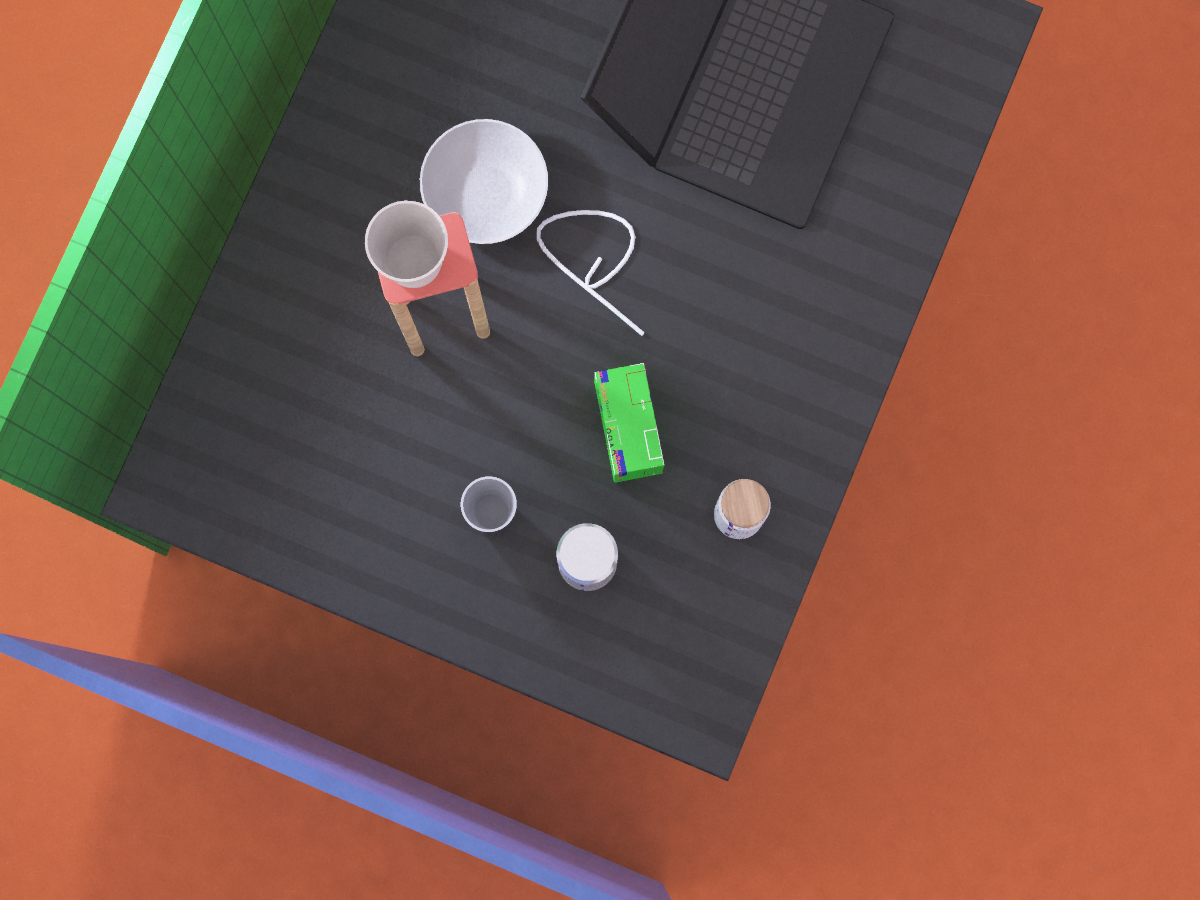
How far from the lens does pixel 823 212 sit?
2723 millimetres

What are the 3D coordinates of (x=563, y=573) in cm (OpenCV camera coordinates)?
(-4.4, 14.9, 255.4)

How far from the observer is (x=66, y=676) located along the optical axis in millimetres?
2479

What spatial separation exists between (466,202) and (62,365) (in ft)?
1.831

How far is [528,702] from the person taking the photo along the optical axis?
335.4 centimetres

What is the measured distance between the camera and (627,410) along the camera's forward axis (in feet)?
8.553

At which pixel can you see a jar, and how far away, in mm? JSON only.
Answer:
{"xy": [742, 508], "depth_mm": 2540}

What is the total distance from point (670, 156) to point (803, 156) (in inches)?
6.73

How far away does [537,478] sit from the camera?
2.672 meters

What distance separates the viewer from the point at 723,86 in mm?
2733

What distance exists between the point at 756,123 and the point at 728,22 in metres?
0.140

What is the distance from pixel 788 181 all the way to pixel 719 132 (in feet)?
0.358

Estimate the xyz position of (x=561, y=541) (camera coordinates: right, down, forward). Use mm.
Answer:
(-46, 110, 2551)

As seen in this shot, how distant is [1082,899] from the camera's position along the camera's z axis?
3.311m

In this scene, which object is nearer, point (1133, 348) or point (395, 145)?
point (395, 145)

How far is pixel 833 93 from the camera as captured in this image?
2733mm

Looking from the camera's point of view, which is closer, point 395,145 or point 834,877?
point 395,145

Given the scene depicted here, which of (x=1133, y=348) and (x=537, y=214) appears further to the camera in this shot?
(x=1133, y=348)
